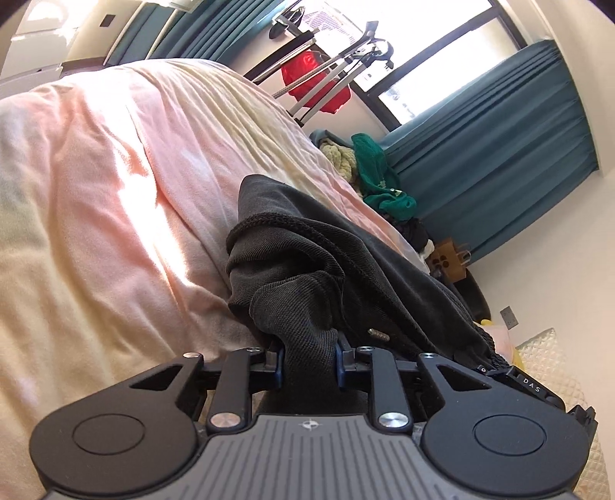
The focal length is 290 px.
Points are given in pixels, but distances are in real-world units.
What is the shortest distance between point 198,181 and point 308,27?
6.391ft

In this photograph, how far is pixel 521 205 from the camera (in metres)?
1.891

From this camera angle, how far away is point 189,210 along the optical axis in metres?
0.253

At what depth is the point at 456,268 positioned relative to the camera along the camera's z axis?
1.902 meters

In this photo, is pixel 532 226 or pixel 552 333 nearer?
pixel 552 333

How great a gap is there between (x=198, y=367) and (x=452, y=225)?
2.309 m

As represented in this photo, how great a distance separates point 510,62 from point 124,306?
90.64 inches

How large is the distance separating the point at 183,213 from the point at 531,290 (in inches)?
88.14

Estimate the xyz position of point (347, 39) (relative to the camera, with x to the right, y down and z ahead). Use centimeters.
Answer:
(24.1, -157.7, 149.3)

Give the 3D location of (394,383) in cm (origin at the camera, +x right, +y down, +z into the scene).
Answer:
(2.4, 3.4, 7.9)

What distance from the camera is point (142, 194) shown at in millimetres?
217

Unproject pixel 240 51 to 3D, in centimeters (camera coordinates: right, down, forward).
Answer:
(-45.3, -137.8, 139.2)

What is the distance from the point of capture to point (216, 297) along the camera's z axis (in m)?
0.234

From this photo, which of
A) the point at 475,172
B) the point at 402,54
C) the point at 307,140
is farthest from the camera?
the point at 475,172

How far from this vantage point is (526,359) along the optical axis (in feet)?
4.318

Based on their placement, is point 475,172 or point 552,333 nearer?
point 552,333

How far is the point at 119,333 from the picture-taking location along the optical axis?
6.12 inches

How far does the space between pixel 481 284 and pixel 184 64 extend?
240.7cm

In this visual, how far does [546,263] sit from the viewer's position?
1652 millimetres

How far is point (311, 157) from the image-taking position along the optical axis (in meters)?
0.641

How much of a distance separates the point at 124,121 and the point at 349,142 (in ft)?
5.430

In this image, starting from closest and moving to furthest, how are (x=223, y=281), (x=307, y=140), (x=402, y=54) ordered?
(x=223, y=281) < (x=307, y=140) < (x=402, y=54)

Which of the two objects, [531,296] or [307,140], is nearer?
[307,140]
